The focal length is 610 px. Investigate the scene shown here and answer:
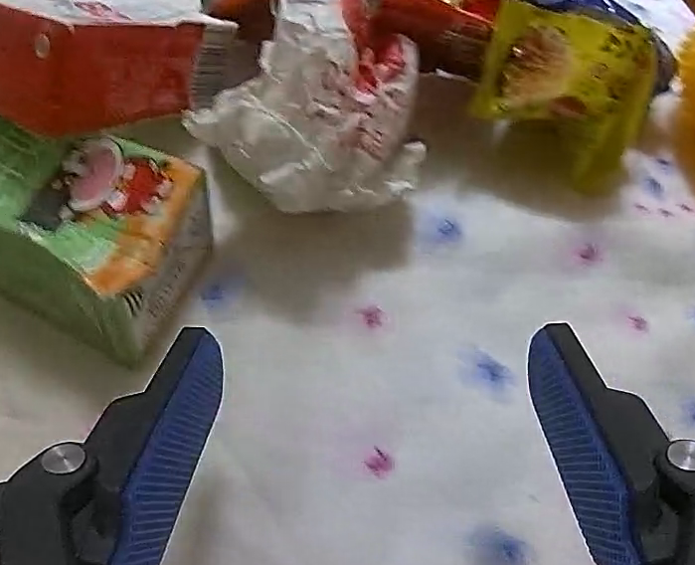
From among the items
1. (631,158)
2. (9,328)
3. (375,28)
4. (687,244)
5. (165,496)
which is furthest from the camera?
(631,158)

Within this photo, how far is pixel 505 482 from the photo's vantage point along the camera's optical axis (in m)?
0.150

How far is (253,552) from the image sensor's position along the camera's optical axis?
0.134 m

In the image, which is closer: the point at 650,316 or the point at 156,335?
the point at 156,335

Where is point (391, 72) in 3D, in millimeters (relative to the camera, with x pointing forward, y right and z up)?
(172, 13, 61)

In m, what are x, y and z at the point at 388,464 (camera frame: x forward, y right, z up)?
(0.151, 0.010, -0.046)

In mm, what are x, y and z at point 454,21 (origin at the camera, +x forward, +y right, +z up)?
(185, 35, 84)

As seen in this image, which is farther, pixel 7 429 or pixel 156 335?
pixel 156 335

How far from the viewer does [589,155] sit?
201 mm

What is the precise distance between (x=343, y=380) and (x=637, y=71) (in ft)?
0.452

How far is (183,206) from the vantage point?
152 mm

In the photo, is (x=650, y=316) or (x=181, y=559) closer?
(x=181, y=559)

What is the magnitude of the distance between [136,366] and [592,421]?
11.6 cm

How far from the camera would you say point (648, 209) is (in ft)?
0.686

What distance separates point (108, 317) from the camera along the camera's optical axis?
0.464 ft

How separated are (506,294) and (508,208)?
3.5 centimetres

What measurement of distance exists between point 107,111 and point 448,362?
4.69 inches

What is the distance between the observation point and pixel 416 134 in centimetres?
21.8

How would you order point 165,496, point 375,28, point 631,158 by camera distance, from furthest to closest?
point 631,158, point 375,28, point 165,496

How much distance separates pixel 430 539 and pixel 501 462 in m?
0.029

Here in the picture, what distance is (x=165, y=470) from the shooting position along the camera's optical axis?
3.53 inches

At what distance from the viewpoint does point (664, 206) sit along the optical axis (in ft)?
0.693

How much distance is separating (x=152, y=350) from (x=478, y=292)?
0.313 feet
